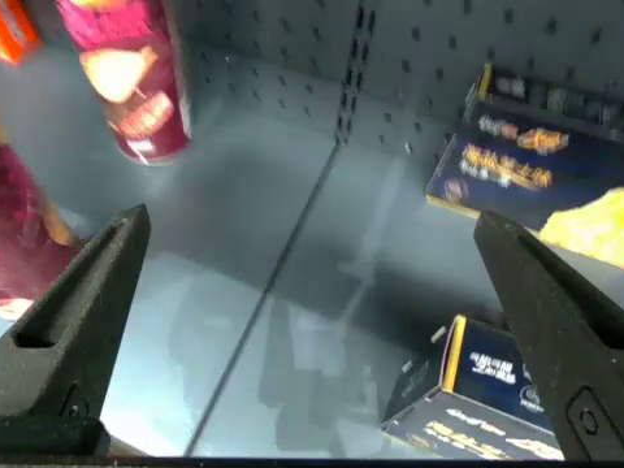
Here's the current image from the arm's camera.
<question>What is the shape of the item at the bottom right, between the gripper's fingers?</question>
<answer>It is rectangular, with flat sides and straight edges.</answer>
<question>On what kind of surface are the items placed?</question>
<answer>A smooth grey shelf</answer>
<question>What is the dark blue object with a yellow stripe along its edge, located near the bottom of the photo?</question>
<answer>A small printed carton</answer>
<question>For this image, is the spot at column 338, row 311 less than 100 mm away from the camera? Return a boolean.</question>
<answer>false</answer>
